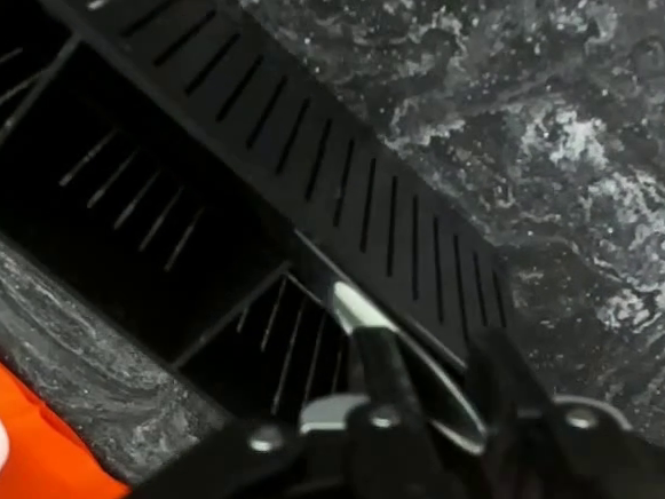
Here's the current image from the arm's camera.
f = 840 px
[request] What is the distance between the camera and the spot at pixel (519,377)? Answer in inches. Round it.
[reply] roughly 6 in
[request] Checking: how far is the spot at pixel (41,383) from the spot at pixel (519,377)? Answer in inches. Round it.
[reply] roughly 11 in
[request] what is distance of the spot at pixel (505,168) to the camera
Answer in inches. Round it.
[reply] roughly 12 in
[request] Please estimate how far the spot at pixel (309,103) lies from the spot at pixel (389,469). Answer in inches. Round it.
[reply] roughly 7 in
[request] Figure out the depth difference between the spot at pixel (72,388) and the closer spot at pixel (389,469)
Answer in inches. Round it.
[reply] roughly 11 in
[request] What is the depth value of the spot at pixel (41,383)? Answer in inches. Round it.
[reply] roughly 15 in
